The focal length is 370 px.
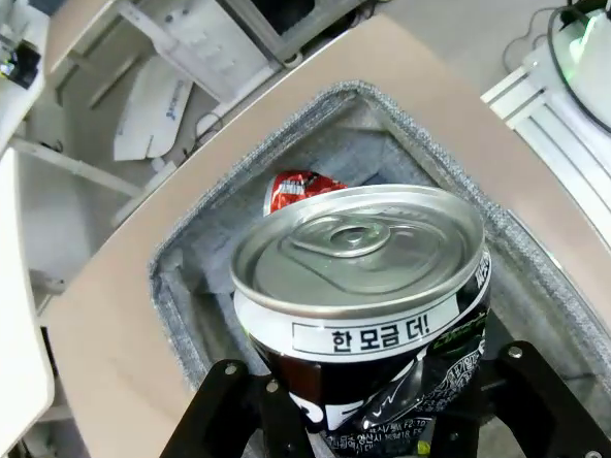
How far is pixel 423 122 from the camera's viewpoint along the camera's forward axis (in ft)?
0.965

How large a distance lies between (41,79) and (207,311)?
1.094m

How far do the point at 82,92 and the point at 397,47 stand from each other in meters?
2.506

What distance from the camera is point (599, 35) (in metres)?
0.276

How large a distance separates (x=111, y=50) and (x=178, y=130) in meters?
1.134

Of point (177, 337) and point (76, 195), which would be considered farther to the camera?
point (76, 195)

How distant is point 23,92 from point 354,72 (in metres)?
1.193

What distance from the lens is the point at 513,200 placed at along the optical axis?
253mm

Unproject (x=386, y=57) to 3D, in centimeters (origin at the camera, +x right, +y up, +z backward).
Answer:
(7.6, 16.2, -32.2)

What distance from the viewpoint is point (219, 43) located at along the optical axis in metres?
1.294

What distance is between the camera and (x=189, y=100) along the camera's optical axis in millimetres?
1641

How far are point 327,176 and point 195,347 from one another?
6.52 inches

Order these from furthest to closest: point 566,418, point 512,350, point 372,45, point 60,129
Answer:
1. point 60,129
2. point 372,45
3. point 512,350
4. point 566,418

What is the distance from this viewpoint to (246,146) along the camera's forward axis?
362mm

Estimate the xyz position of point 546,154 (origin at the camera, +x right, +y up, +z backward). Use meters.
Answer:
(0.285, 0.089, -0.374)

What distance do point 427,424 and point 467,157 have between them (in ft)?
0.783

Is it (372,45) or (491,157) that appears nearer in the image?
(491,157)

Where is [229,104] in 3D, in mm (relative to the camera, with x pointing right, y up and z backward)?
(-328, 535, -1531)

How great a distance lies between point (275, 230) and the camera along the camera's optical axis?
0.420ft

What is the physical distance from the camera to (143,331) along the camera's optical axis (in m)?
0.365

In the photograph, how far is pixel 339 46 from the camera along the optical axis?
346mm

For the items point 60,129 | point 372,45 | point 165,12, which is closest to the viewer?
point 372,45

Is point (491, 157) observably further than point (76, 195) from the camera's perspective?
No
